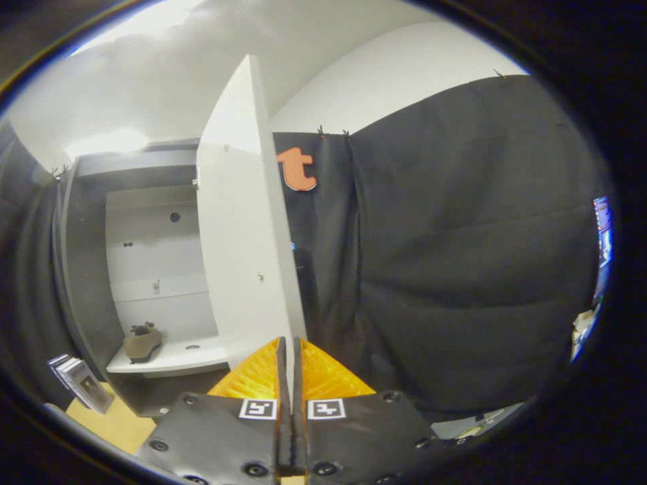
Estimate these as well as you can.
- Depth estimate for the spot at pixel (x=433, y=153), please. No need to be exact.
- About 28cm.
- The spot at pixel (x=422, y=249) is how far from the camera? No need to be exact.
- About 29cm.
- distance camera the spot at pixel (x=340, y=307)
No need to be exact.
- About 33cm.
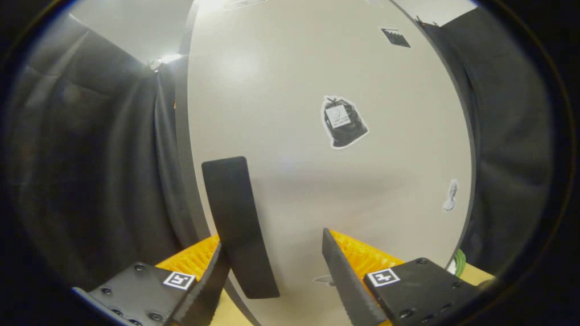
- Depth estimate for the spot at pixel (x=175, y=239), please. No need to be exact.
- About 67cm.
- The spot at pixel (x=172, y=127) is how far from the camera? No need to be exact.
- About 77cm.
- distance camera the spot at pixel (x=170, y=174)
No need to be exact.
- About 73cm.
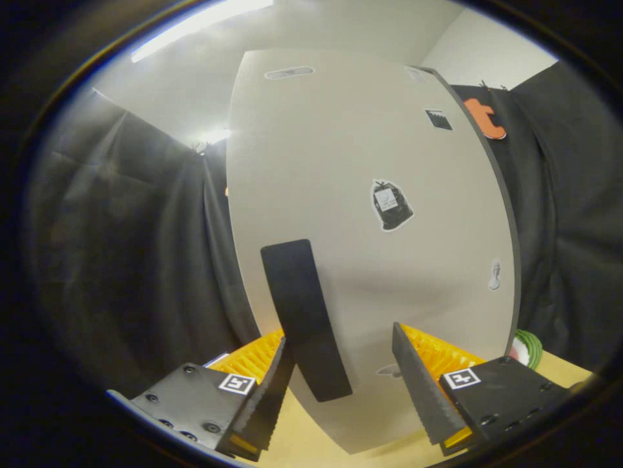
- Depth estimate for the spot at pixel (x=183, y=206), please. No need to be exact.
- About 85cm.
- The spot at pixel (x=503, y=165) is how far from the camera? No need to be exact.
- About 55cm.
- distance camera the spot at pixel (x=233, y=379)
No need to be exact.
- About 7cm.
